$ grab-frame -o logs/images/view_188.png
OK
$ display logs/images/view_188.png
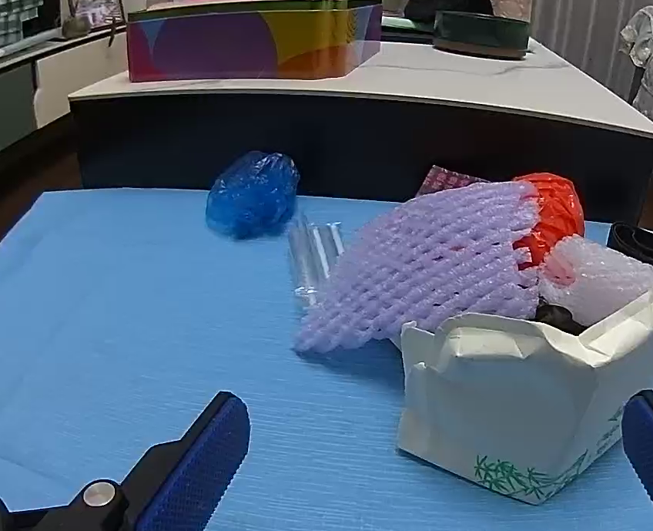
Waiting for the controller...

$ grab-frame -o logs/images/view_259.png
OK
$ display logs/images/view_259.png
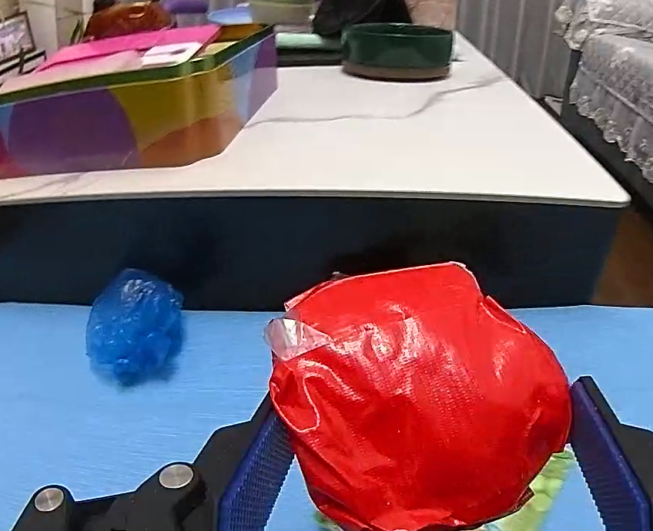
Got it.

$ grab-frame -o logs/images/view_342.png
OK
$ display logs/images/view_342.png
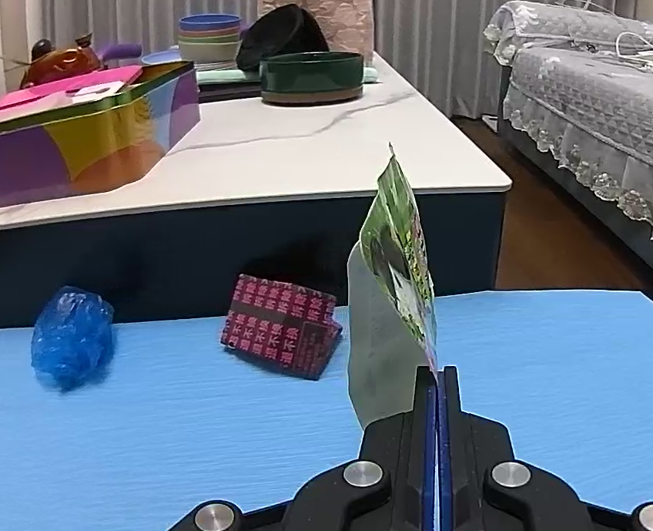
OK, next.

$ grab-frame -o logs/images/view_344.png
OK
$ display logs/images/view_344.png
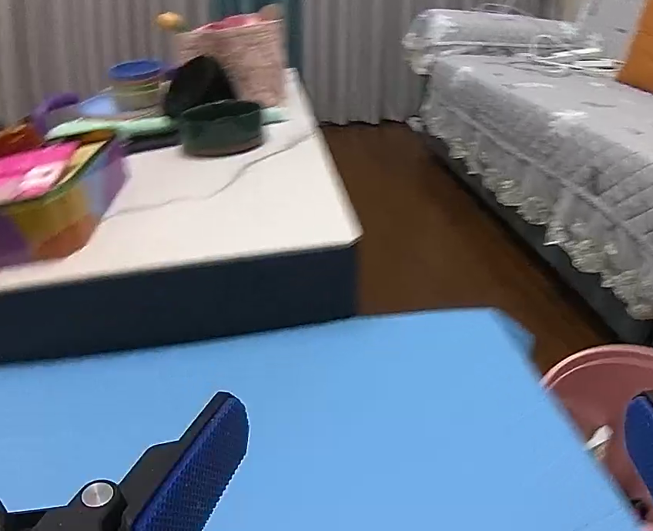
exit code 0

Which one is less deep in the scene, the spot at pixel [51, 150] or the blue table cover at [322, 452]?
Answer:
the blue table cover at [322, 452]
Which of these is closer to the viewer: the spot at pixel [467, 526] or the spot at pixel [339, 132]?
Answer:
the spot at pixel [467, 526]
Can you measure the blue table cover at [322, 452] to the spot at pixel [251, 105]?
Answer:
approximately 57.0 cm
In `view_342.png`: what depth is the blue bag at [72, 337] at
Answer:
approximately 30.2 cm
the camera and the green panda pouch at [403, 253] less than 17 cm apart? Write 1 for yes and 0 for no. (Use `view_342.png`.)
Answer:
1
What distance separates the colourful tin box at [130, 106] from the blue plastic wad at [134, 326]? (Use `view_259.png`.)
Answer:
approximately 15.1 cm
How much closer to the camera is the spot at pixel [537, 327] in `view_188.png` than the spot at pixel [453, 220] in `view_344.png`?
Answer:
123.1 cm
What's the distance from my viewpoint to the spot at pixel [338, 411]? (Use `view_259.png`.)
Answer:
approximately 9.9 cm
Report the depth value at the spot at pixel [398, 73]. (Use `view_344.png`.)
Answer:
approximately 216.3 cm
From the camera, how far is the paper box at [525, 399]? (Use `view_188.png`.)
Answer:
approximately 15.3 cm
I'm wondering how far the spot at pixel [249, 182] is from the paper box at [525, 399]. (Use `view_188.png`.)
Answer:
approximately 27.3 cm
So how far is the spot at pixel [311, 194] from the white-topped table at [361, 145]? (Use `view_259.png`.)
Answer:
approximately 8.3 cm
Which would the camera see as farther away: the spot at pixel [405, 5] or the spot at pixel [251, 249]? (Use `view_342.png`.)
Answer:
the spot at pixel [405, 5]
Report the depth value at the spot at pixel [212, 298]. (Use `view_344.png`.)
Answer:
approximately 45.7 cm
